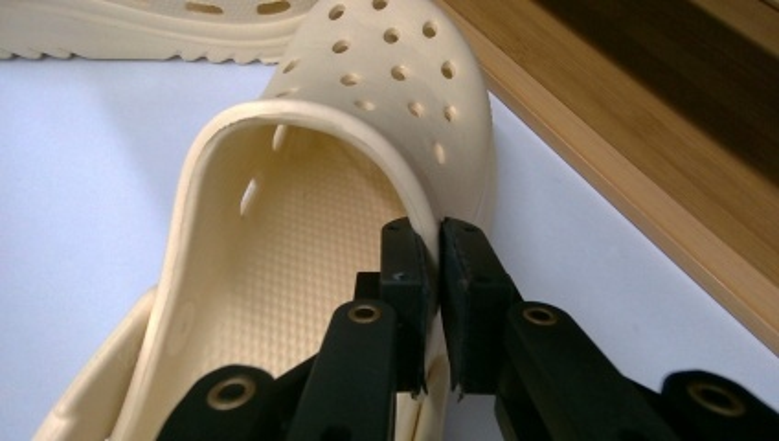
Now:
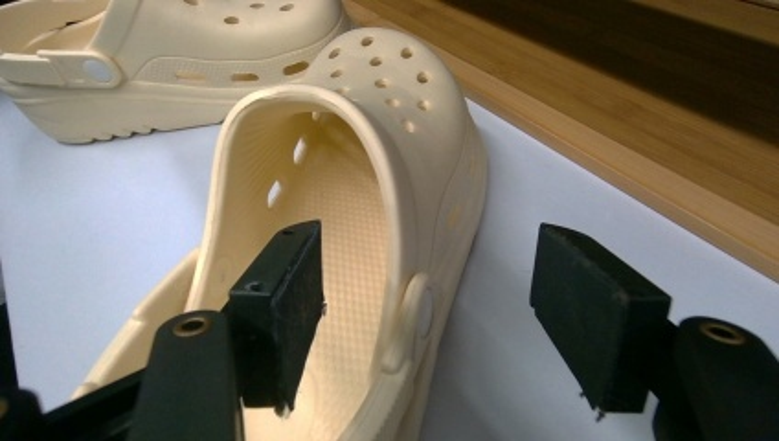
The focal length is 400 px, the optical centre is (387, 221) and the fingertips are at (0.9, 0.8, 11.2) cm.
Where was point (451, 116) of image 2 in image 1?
[478, 130]
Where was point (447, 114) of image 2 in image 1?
[474, 128]
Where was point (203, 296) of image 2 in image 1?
[157, 363]
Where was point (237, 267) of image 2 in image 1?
[202, 309]
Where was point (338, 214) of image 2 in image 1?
[326, 225]
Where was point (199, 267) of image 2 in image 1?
[152, 324]
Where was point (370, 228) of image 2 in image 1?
[363, 250]
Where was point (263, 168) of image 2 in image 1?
[238, 171]
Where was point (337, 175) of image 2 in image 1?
[324, 170]
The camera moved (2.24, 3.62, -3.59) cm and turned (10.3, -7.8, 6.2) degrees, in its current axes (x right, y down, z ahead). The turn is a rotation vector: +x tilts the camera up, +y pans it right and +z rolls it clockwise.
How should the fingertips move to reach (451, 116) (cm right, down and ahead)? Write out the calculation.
In image 1: (478, 130)
Lens distortion: small
Without the rotation = (478, 130) rotated by (-10.3, 7.8, -6.2) degrees = (527, 189)
Shift in x = 527 - 451 = 76 px
Pixels from centre = 527 - 387 = 140 px
Depth = (focal length * move right - pixels from centre * move ahead) / shift = (400 * 2.24 - 140 * (-3.59)) / 76 = (896 - (-502.6)) / 76 = 1398.6 / 76 = 18.4 cm
Right of the camera = (x - centre x) * depth / focal length = (451 - 387) * 18.4 / 400 = 2.9 cm
Down from the camera = (y - centre y) * depth / focal length = (116 - 221) * 18.4 / 400 = -4.8 cm
From the fingertips = (right, down, depth) - fingertips = (2.9, -4.8, 18.4) - (0.9, 0.8, 11.2) = (2.0, -5.6, 7.2) cm
Between the fingers? no
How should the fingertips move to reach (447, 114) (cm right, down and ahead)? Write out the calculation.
In image 1: (474, 128)
Lens distortion: small
Without the rotation = (474, 128) rotated by (-10.3, 7.8, -6.2) degrees = (523, 188)
Shift in x = 523 - 447 = 76 px
Pixels from centre = 523 - 387 = 136 px
Depth = (focal length * move right - pixels from centre * move ahead) / shift = (400 * 2.24 - 136 * (-3.59)) / 76 = (896 - (-488.24)) / 76 = 1384.24 / 76 = 18.2 cm
Right of the camera = (x - centre x) * depth / focal length = (447 - 387) * 18.2 / 400 = 2.7 cm
Down from the camera = (y - centre y) * depth / focal length = (114 - 221) * 18.2 / 400 = -4.9 cm
From the fingertips = (right, down, depth) - fingertips = (2.7, -4.9, 18.2) - (0.9, 0.8, 11.2) = (1.8, -5.7, 7.0) cm
Between the fingers? no
